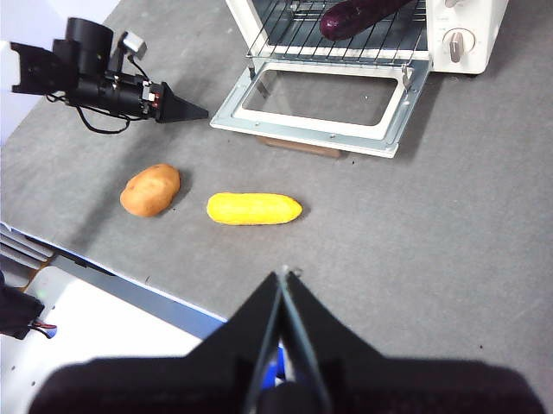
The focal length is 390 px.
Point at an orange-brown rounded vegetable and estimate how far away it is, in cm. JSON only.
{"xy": [149, 193], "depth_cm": 56.8}
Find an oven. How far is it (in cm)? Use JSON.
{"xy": [312, 90], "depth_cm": 63.1}
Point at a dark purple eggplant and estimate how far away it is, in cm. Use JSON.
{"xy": [346, 19], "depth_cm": 50.2}
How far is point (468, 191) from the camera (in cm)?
46.2
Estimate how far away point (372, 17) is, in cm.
51.2
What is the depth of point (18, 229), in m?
0.696
